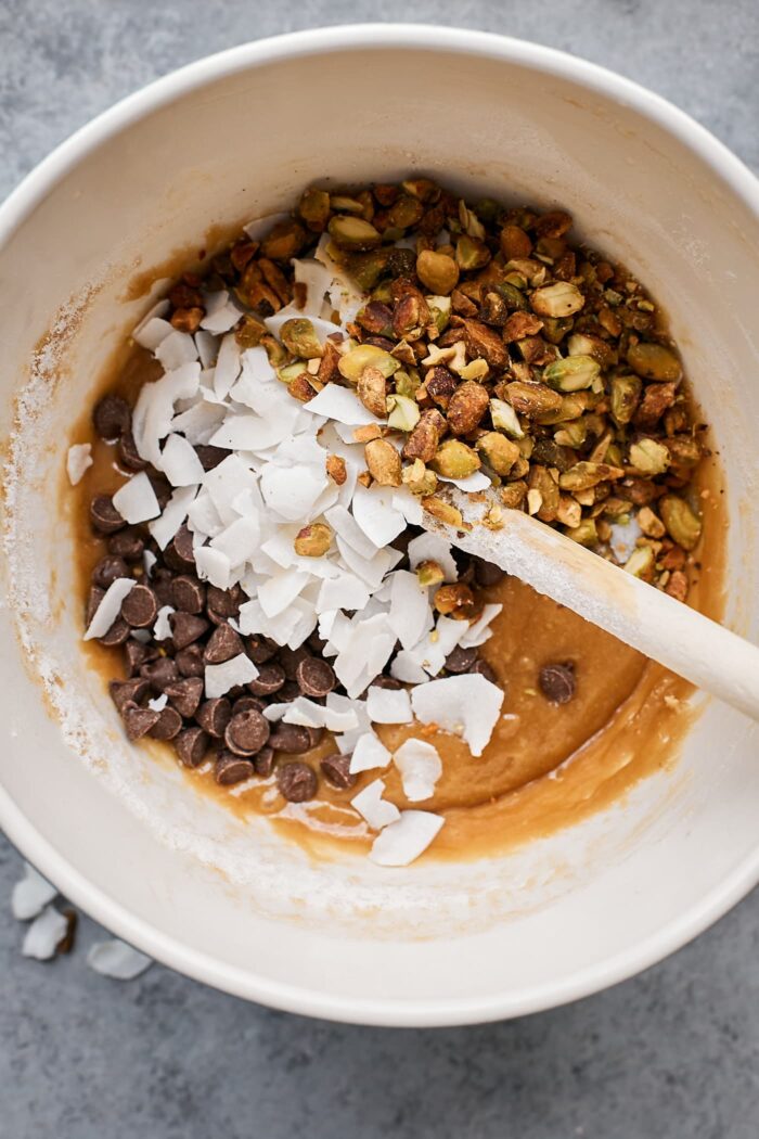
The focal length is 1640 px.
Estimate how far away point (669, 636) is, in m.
0.40
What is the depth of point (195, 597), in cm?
43.5
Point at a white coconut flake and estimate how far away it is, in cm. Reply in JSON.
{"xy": [460, 707], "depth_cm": 43.9}
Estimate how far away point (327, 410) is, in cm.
41.3
